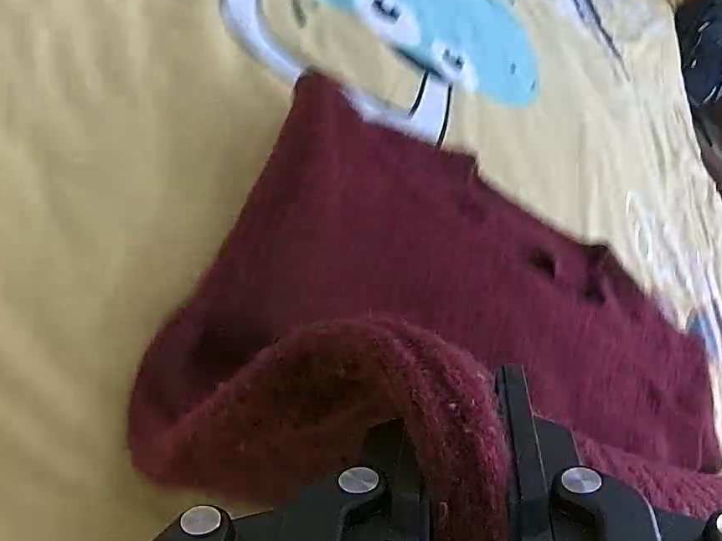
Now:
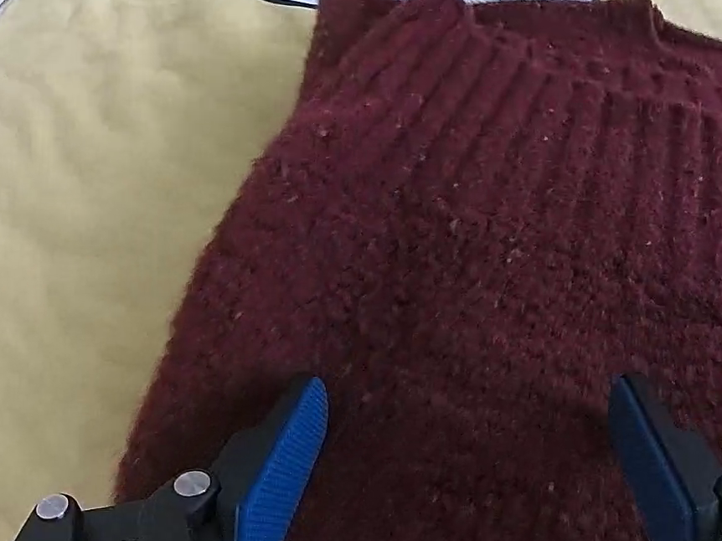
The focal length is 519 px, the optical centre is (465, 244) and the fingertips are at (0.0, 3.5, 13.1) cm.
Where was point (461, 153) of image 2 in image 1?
[351, 237]
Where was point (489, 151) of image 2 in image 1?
[365, 239]
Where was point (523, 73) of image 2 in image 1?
[394, 186]
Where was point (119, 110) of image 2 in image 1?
[119, 75]
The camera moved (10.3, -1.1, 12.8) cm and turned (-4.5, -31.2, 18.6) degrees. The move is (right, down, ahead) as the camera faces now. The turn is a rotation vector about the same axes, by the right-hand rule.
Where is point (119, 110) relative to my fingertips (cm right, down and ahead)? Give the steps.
Match in image 1: (119, 75)
Lens distortion: large, but it has little effect on this depth
Corrected for the turn = (119, 75) rotated by (4.5, 31.2, -18.6) degrees = (402, 124)
Parallax in x = 402 - 119 = 283 px
Pixels from centre = 402 - 465 = -63 px
Depth = (focal length * move right - pixels from centre * move ahead) / parallax = (519 * 10.3 - (-63) * 12.8) / 283 = (5345.7 - (-806.4)) / 283 = 6152.1 / 283 = 21.7 cm
Right of the camera ≈ -17.8 cm
Down from the camera ≈ -6.9 cm
From the fingertips = (right, down, depth) - fingertips = (-17.8, -6.9, 21.7) - (0.0, 3.5, 13.1) = (-17.8, -10.4, 8.6) cm
Between the fingers? no
